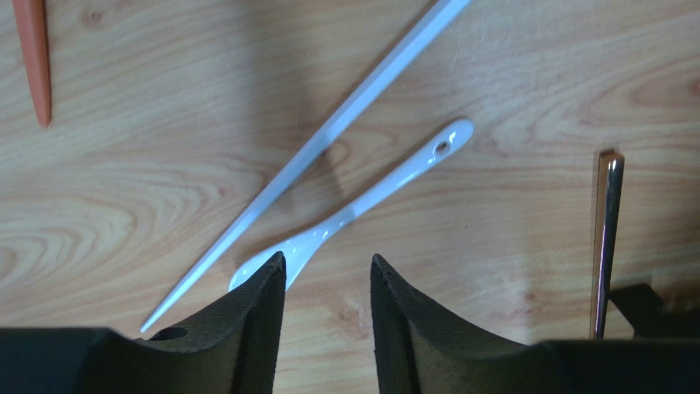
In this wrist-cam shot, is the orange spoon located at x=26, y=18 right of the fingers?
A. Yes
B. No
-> B
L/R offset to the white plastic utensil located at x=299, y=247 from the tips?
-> left 0.013 m
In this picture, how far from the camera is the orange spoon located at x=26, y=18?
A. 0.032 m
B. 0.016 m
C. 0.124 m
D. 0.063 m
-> C
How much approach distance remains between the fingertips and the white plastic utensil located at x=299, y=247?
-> 0.019 m
